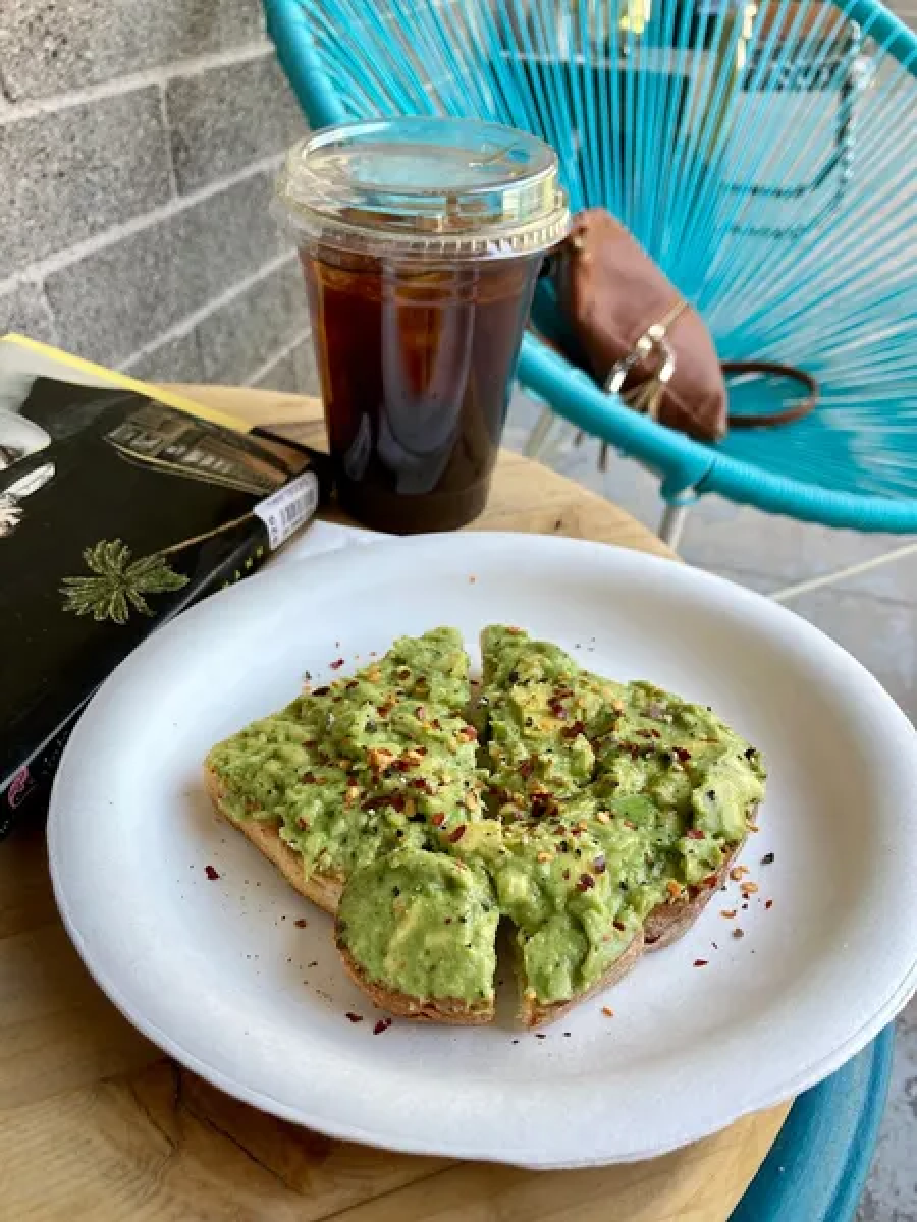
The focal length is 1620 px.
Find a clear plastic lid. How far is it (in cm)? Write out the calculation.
Location: (426, 190)
Edge pixels: (278, 182), (565, 196)
Size in the image = sqrt((565 - 278)^2 + (196 - 182)^2) = 287 px
Actual size ≈ 9.7 cm
Depth = focal length * actual size / size in the image = 1620 * 9.7 / 287 = 54.8 cm
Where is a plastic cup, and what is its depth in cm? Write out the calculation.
Location: (418, 302)
Edge pixels: (410, 530), (426, 119)
Size in the image = sqrt((426 - 410)^2 + (530 - 119)^2) = 411 px
Actual size ≈ 14.2 cm
Depth = focal length * actual size / size in the image = 1620 * 14.2 / 411 = 56.0 cm
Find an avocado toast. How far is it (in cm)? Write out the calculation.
Location: (494, 819)
Edge pixels: (217, 803), (746, 831)
Size in the image = sqrt((746 - 217)^2 + (831 - 803)^2) = 530 px
Actual size ≈ 14.7 cm
Depth = focal length * actual size / size in the image = 1620 * 14.7 / 530 = 44.9 cm
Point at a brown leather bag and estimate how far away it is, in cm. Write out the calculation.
Location: (651, 335)
Edge pixels: (561, 247), (754, 426)
Size in the image = sqrt((754 - 561)^2 + (426 - 247)^2) = 263 px
Actual size ≈ 13.4 cm
Depth = focal length * actual size / size in the image = 1620 * 13.4 / 263 = 82.5 cm
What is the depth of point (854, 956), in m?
0.422
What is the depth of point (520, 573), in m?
0.551
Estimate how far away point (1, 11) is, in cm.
61.8
